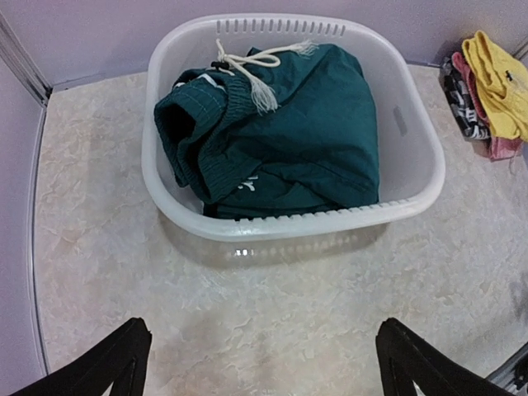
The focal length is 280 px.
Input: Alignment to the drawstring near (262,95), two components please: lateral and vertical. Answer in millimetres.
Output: left: 0 millimetres and up: 62 millimetres
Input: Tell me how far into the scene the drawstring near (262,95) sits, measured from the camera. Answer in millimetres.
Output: 277 millimetres
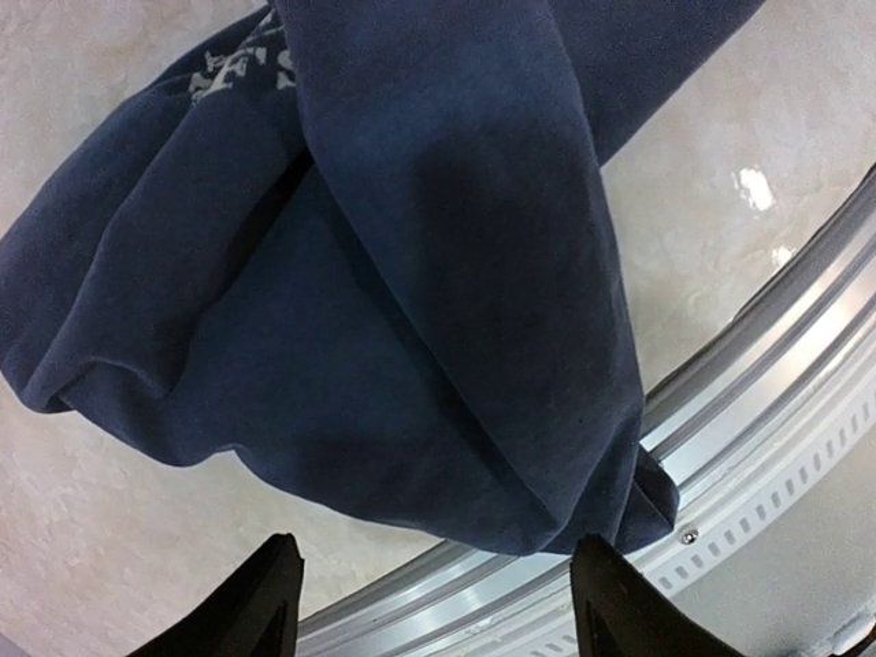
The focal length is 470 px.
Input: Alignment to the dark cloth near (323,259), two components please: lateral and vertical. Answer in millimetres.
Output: left: 26 millimetres and up: 56 millimetres
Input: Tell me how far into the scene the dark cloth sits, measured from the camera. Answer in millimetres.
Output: 106 millimetres
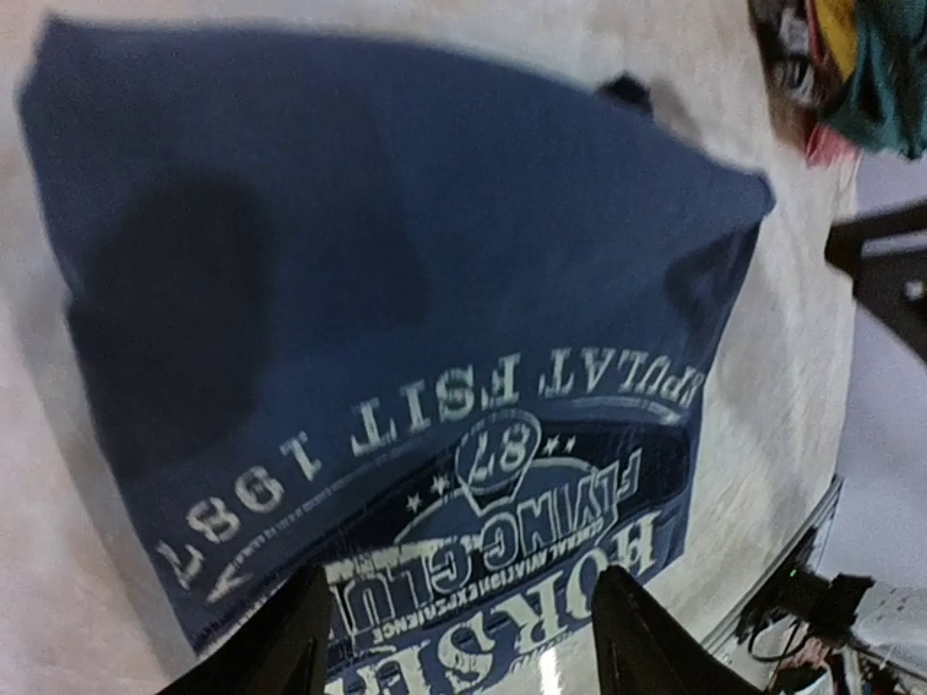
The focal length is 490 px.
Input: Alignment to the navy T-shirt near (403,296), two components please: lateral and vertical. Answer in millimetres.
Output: left: 17 millimetres and up: 39 millimetres
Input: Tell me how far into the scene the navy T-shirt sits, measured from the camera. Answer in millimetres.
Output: 141 millimetres
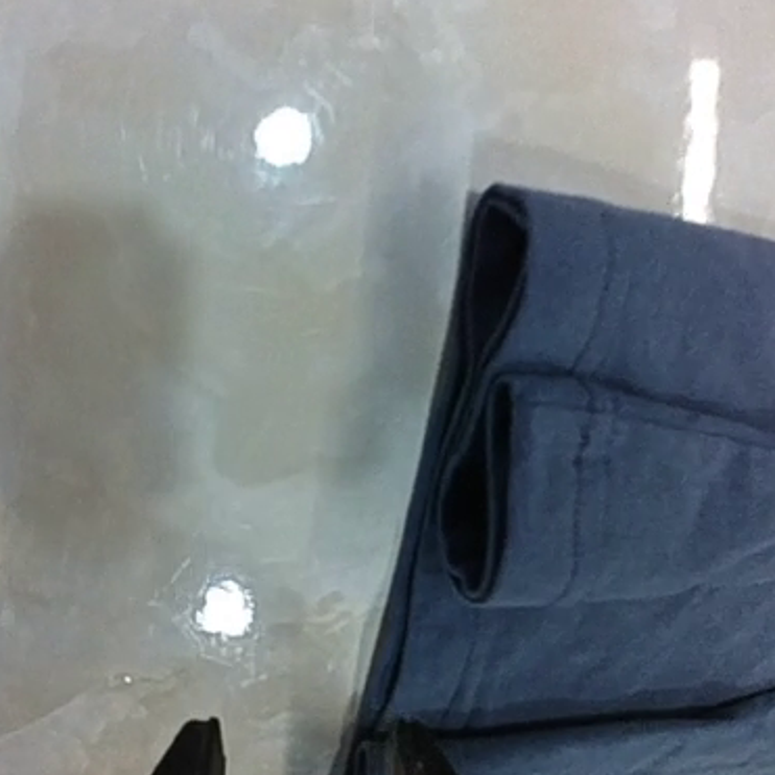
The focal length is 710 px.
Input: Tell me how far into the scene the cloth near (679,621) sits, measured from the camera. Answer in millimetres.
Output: 165 millimetres
